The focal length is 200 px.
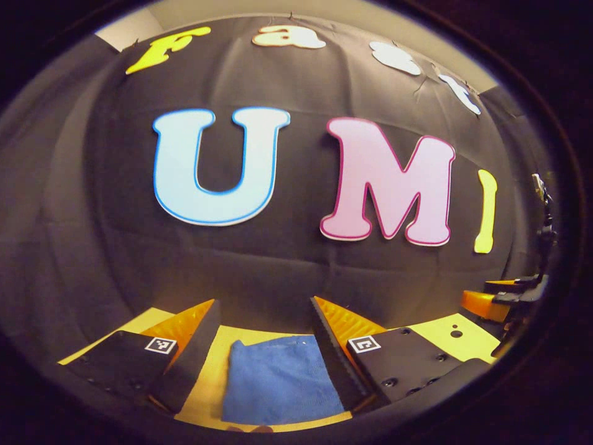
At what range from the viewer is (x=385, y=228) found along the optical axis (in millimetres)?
404

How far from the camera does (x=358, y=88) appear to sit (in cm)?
35.7

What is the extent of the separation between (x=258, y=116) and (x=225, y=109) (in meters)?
0.082

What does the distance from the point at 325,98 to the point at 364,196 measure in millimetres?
264

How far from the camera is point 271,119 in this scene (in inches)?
14.39

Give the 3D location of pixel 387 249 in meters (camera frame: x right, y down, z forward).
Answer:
(0.210, 0.067, 0.414)

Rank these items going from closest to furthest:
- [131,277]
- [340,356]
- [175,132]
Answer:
[340,356]
[175,132]
[131,277]

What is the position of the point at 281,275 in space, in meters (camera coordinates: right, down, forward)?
(-0.031, 0.136, 0.427)

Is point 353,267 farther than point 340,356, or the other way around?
point 353,267

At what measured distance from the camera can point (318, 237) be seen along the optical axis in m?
0.412

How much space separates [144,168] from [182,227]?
197 mm

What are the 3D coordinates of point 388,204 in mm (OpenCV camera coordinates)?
(203, -43, 397)

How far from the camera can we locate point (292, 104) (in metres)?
0.364

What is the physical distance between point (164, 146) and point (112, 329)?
76.5cm

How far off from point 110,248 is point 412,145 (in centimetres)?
89.0

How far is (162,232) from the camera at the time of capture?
394 millimetres

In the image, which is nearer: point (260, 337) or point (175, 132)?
point (175, 132)

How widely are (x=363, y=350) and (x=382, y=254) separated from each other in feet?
1.294

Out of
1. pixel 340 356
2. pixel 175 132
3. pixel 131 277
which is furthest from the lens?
pixel 131 277

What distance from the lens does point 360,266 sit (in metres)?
0.422

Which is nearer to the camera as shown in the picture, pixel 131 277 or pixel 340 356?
pixel 340 356

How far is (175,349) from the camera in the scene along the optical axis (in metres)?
0.055

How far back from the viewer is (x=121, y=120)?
316 mm
